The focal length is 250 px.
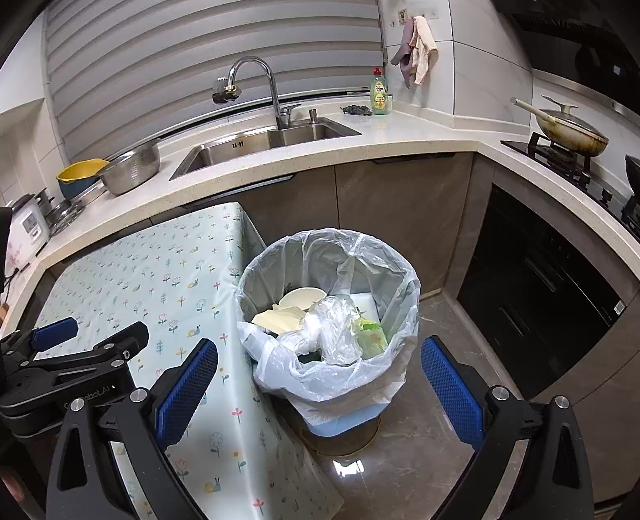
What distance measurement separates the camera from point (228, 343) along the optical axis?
27.4 cm

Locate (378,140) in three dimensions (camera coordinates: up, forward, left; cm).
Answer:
(32.6, 62.7, -15.7)

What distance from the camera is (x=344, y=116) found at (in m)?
0.945

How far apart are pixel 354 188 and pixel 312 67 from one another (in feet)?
2.375

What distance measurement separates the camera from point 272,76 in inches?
30.18

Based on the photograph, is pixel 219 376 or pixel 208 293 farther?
pixel 208 293

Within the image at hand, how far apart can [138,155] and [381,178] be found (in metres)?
0.752

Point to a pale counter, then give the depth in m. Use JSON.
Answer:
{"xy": [401, 133], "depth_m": 0.677}

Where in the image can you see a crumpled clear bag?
(333, 327)

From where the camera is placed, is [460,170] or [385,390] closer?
[385,390]

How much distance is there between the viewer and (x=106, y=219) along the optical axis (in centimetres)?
50.4

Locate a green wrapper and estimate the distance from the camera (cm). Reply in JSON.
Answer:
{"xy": [372, 337], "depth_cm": 32.0}

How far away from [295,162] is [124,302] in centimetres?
47.6

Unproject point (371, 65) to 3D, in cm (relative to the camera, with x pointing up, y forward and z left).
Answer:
(94.8, 95.1, -24.7)

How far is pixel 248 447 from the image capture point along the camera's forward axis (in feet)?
0.606

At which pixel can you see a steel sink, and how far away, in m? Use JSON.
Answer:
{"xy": [253, 146], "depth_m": 0.957}

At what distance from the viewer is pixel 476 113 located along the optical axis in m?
0.728

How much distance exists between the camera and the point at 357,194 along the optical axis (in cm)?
69.2

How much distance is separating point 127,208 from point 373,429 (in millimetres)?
1018

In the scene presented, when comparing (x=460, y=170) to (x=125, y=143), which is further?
(x=125, y=143)

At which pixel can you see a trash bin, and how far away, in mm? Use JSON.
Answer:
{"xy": [343, 422], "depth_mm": 282}

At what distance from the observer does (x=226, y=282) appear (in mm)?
355

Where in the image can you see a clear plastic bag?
(401,277)
